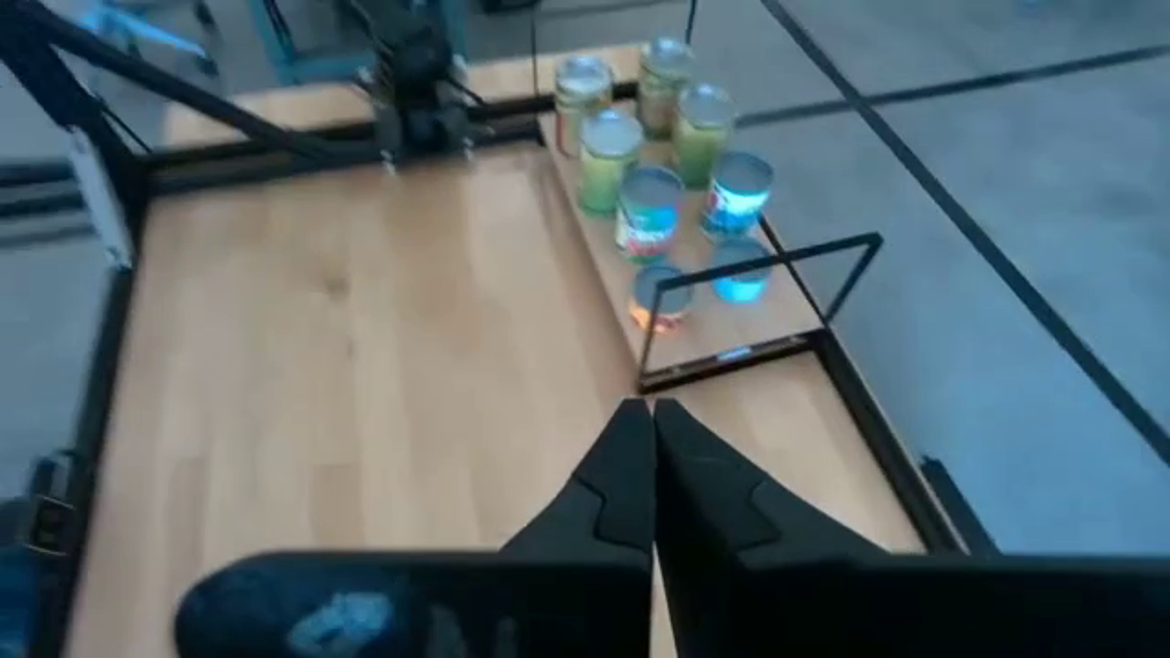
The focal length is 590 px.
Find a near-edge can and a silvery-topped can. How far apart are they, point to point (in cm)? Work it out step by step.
Near-edge can: at (611, 130), depth ≈ 62.2 cm
Silvery-topped can: at (582, 72), depth ≈ 67.4 cm
Gap in the image plane ≈ 9.0 cm
Depth gap = 67.4 - 62.2 = 5.2 cm
Total distance = sqrt(gap in the image plane^2 + depth gap^2) = sqrt(9.0^2 + 5.2^2) = 10.4 cm
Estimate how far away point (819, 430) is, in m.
0.59
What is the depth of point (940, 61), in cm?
248.3
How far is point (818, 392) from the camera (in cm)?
61.3
